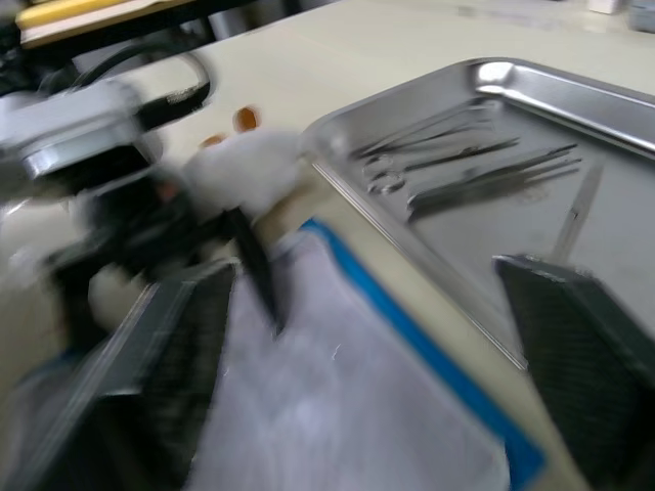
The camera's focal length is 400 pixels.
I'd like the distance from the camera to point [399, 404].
Approximately 17.1 cm

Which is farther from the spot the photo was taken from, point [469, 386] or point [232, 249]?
Point [232, 249]

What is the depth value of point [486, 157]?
Approximately 30.0 cm

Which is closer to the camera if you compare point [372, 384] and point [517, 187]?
Point [372, 384]

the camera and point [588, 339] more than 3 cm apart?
Yes

